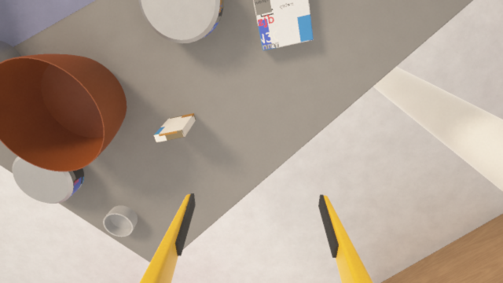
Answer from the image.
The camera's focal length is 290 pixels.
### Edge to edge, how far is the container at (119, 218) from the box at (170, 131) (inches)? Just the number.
7

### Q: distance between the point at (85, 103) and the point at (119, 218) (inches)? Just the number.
7

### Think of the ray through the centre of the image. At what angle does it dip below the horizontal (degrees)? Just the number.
64

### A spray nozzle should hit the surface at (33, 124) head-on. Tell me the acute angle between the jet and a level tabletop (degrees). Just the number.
9

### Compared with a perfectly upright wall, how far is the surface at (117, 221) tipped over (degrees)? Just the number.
88

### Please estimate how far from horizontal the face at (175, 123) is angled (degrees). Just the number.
90

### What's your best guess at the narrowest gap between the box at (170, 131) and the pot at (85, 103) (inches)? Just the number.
2

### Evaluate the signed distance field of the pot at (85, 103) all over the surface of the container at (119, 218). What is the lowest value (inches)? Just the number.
4

